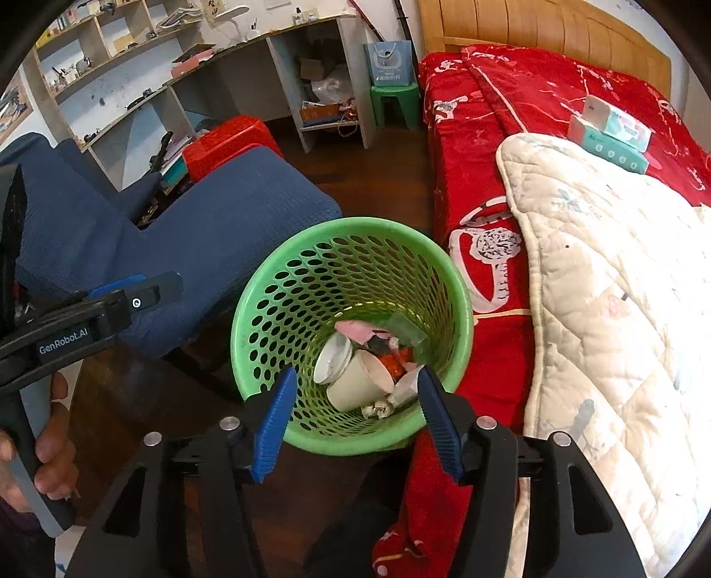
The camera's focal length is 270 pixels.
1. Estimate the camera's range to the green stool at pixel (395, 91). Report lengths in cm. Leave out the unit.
113.3
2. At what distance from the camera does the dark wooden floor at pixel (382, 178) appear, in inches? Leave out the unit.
44.6
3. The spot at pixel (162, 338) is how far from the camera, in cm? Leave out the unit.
36.7
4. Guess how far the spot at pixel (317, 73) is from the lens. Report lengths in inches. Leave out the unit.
41.5
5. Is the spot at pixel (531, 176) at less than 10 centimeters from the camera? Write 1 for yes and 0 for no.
0
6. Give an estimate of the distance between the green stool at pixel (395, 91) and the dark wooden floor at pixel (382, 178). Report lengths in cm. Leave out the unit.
58.2
